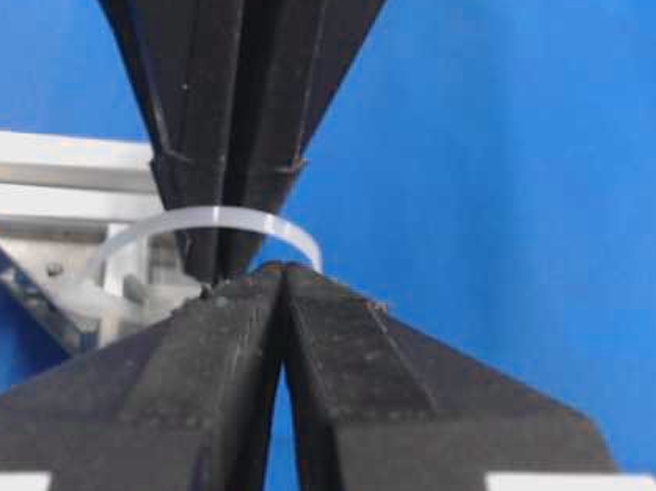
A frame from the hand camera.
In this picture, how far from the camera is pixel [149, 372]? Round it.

4 in

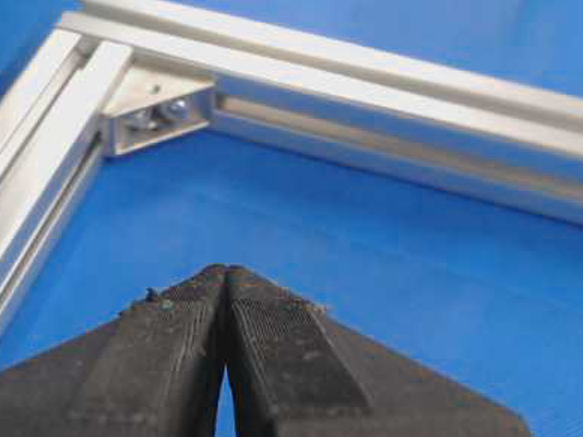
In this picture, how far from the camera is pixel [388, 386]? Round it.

3 in

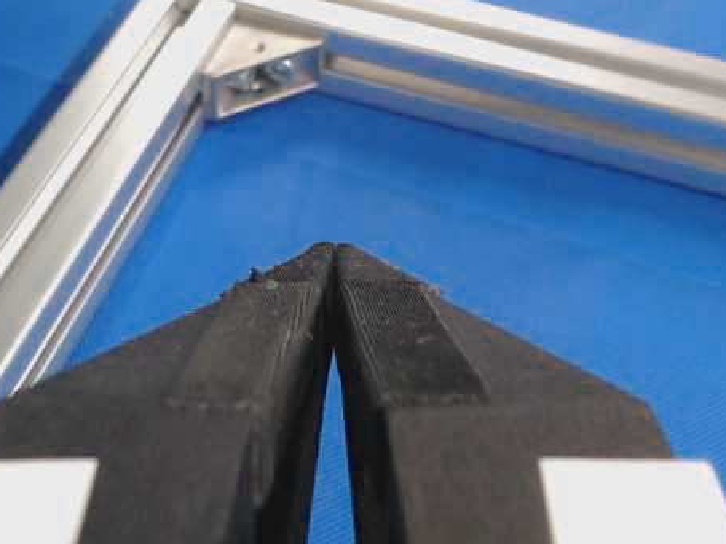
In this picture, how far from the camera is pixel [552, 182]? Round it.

12 in

